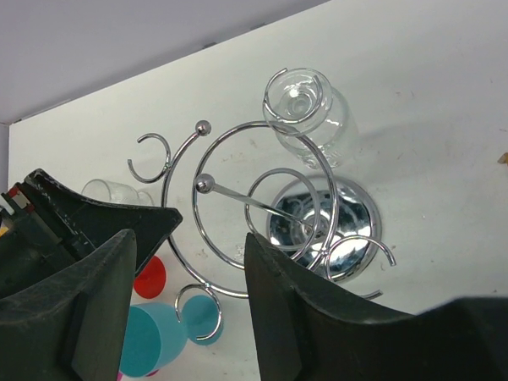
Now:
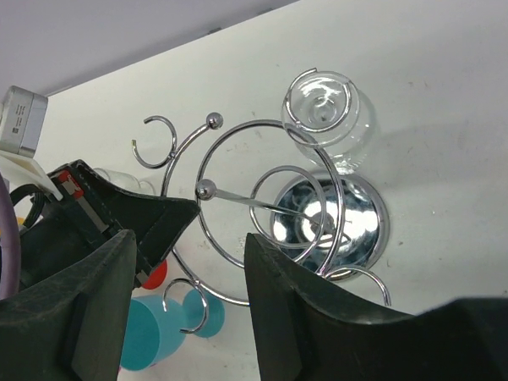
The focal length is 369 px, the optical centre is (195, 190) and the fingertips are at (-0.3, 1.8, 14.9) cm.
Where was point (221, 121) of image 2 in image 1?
[210, 128]
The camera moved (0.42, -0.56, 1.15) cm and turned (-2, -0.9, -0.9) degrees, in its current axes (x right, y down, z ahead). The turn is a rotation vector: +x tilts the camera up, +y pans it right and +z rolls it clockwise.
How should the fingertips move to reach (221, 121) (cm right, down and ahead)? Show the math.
Match in image 1: (210, 128)
Lens distortion: small
With the camera's turn undone = (210, 128) rotated by (2, 0.9, 0.9) degrees = (217, 115)
Disparity in y = 115 - 121 = -6 px, too small to triangulate
Depth ≈ 28.4 cm
Right of the camera = (x - centre x) * depth / focal length = (221 - 195) * 28.4 / 369 = 2.0 cm
Down from the camera = (y - centre y) * depth / focal length = (121 - 190) * 28.4 / 369 = -5.3 cm
Offset = (right, down, depth) - fingertips = (2.0, -5.3, 28.4) - (-0.3, 1.8, 14.9) = (2.3, -7.1, 13.5) cm
Between the fingers? no
